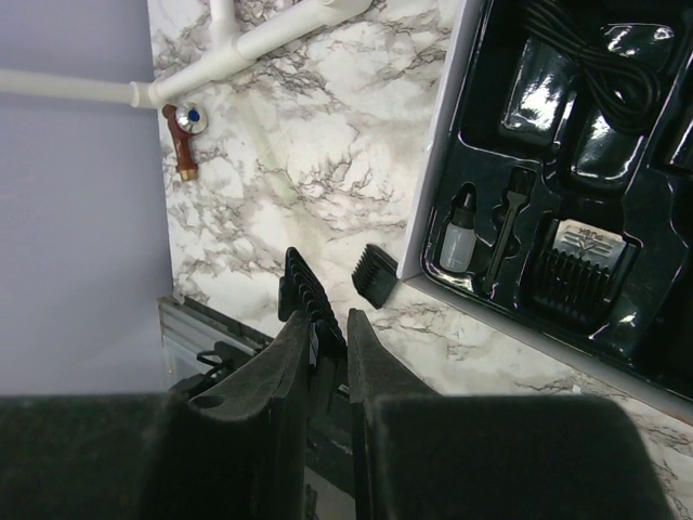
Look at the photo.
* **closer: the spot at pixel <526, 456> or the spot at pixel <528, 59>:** the spot at pixel <526, 456>
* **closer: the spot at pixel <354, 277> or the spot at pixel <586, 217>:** the spot at pixel <586, 217>
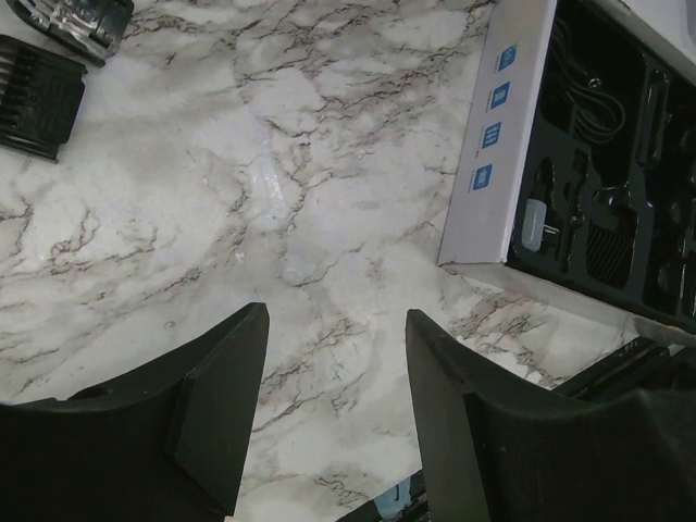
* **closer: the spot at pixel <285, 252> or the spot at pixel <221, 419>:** the spot at pixel <221, 419>
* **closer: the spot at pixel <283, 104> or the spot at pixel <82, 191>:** the spot at pixel <82, 191>
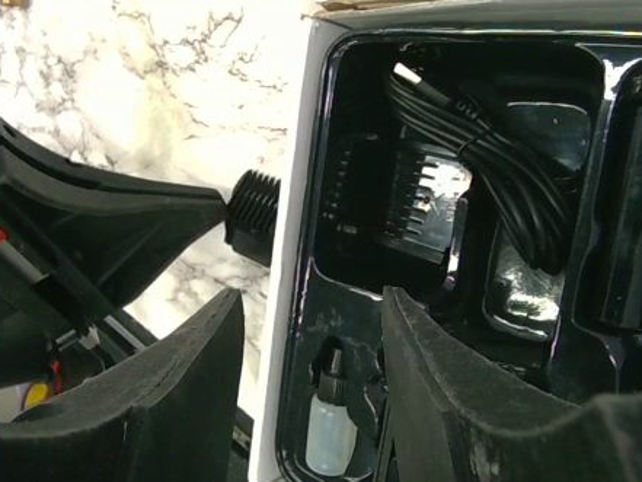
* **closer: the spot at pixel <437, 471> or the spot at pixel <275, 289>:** the spot at pixel <437, 471>
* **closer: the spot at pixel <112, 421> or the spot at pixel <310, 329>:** the spot at pixel <112, 421>
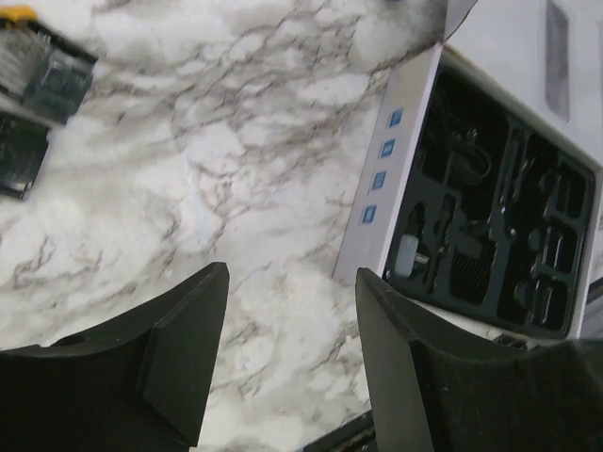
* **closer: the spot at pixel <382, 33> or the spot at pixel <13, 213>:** the spot at pixel <13, 213>
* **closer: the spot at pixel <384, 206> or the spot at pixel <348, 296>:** the spot at pixel <384, 206>
